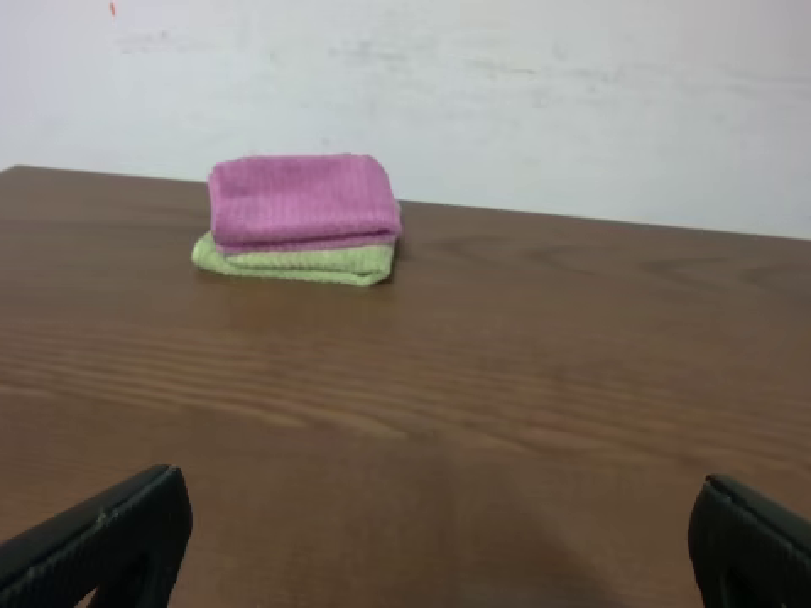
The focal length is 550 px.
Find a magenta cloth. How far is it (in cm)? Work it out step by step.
Pixel: (294, 203)
Edge pixels: (211, 207), (393, 197)
Span in the image = √((393 − 211)² + (207 − 197)²) = 182 px
Real span ≈ 15.2 cm
Distance from the camera = focal length × real span ÷ span in the image = 550 × 15.2 ÷ 182 = 45.9 cm
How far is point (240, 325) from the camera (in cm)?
40.8
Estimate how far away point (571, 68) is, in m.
0.570
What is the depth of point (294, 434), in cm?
32.2
